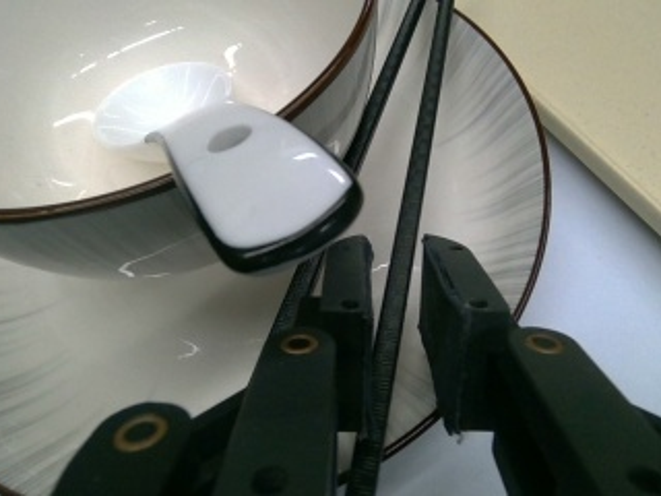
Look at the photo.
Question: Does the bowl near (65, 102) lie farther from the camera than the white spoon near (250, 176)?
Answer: Yes.

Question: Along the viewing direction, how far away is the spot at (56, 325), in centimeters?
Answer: 13.3 centimeters.

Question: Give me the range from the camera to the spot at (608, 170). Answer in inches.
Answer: 5.3 inches.

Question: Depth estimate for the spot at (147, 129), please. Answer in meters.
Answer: 0.136 meters.

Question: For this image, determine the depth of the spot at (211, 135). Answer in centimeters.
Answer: 6.2 centimeters.

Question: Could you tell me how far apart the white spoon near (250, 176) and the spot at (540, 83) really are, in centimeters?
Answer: 15.0 centimeters.

